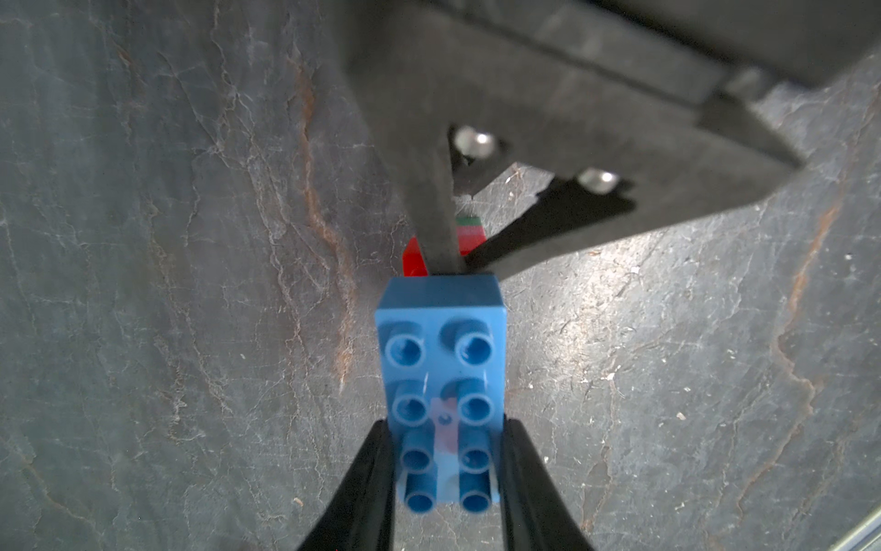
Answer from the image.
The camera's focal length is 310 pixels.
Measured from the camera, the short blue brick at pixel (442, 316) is 74mm away.
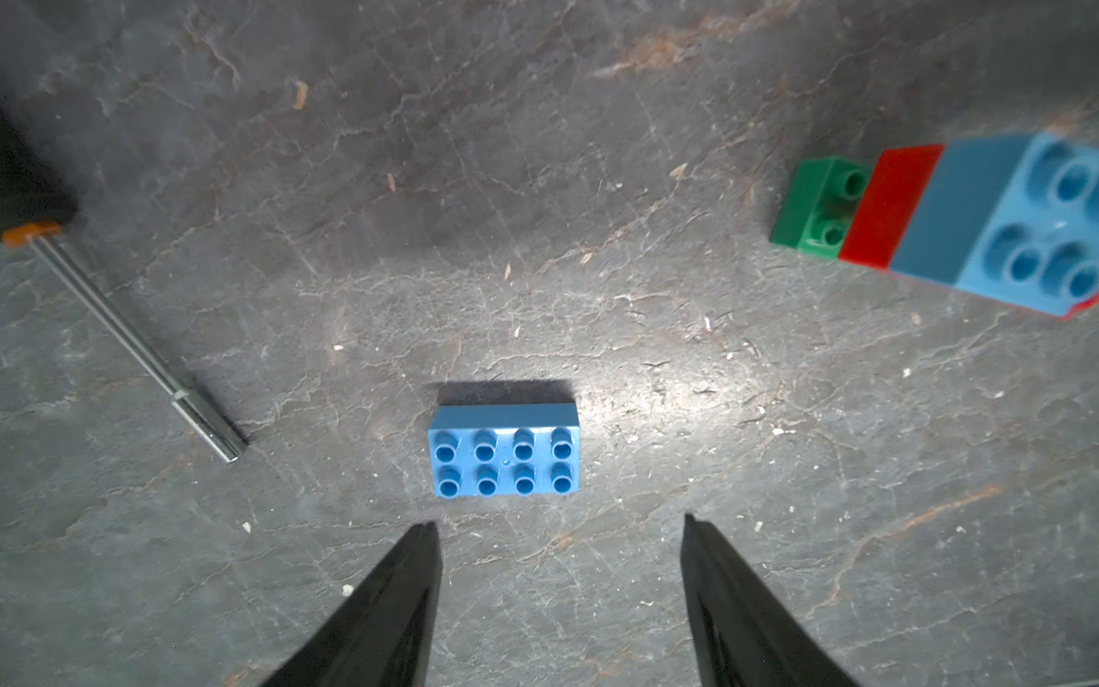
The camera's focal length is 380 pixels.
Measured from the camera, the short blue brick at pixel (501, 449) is 163mm away.
